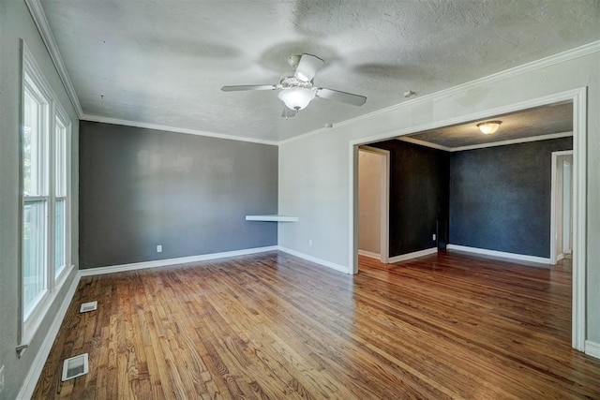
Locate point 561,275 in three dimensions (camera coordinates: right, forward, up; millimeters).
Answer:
(4235, 4273, -1232)

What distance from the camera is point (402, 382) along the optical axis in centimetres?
182

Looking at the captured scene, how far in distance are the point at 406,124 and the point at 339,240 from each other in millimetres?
2158

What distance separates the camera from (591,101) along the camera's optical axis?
6.91 feet

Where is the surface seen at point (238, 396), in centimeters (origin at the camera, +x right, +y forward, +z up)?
(-39, 169, -126)

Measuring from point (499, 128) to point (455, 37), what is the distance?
353 cm

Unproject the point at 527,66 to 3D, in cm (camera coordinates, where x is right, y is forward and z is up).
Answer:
(208, 241, 123)

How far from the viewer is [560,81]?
2277 millimetres

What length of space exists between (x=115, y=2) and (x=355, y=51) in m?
1.75

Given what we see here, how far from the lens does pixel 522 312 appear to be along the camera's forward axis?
115 inches

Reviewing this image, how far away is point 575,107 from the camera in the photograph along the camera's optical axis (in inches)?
86.1

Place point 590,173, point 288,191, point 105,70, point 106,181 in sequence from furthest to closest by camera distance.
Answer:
point 288,191 → point 106,181 → point 105,70 → point 590,173

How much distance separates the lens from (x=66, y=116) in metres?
3.05

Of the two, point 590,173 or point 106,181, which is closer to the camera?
point 590,173

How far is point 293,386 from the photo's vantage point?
5.85 feet

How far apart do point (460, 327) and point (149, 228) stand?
477cm

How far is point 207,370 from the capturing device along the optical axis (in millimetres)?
1951

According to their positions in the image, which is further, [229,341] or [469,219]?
[469,219]

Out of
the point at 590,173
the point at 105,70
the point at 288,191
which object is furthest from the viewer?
the point at 288,191

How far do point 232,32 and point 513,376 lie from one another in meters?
3.27

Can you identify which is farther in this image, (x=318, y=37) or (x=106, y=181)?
(x=106, y=181)

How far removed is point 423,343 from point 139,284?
3.72 m

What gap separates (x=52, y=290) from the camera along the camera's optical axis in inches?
98.4
